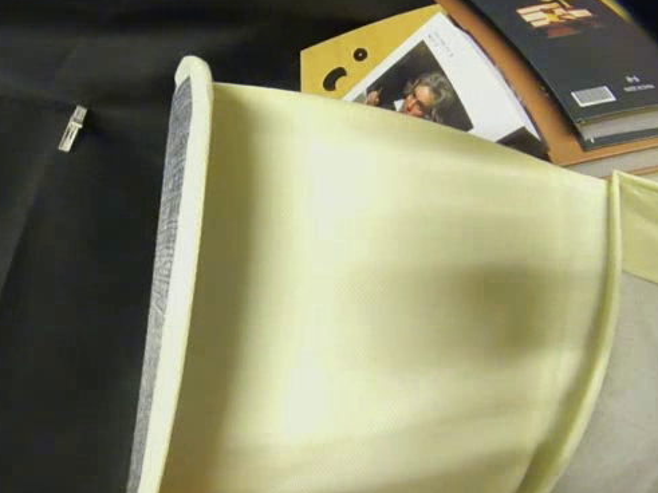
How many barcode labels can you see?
Just one.
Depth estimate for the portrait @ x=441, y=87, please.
approximately 0.366 m
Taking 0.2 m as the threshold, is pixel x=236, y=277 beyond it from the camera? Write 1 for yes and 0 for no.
0
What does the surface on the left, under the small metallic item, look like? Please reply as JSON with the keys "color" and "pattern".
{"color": "black", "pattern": "plain"}
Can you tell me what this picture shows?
A large pale yellow piece of fabric with raised edges fills the middle of the view, with books or booklets behind it at the top right, one showing a portrait, and a small metallic clip-like item on a dark surface at the left.
